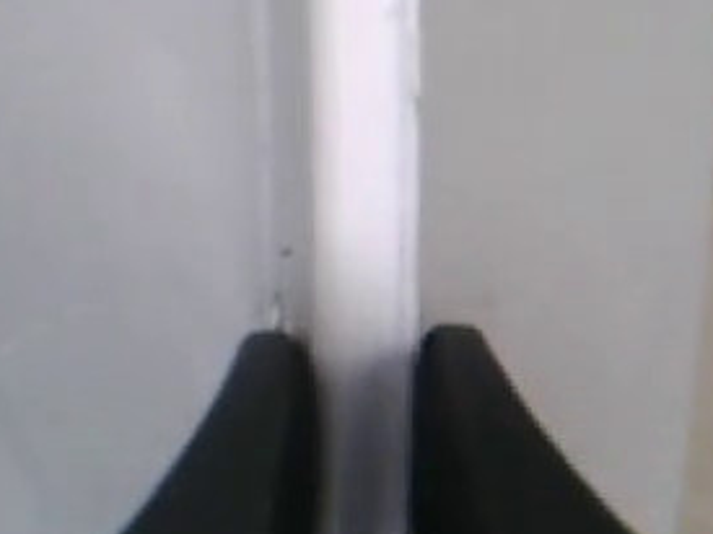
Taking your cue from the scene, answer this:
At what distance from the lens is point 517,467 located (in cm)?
9.4

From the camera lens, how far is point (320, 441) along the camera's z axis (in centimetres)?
11.1

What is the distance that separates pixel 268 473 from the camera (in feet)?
0.304

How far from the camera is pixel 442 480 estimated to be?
0.322 ft

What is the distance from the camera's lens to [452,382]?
106 mm

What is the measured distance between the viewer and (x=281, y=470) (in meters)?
0.096

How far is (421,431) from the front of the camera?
0.347 ft

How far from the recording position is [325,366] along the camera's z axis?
0.110 meters

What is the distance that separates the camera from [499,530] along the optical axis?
8.6 cm
